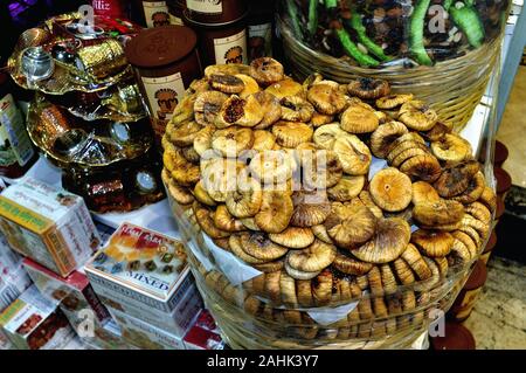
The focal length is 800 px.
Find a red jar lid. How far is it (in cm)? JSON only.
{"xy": [160, 46], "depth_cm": 113.4}
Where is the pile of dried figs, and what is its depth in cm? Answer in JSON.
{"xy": [324, 184], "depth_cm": 95.0}
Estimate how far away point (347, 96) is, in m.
1.04
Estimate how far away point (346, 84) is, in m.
1.06
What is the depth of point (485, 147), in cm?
117.2
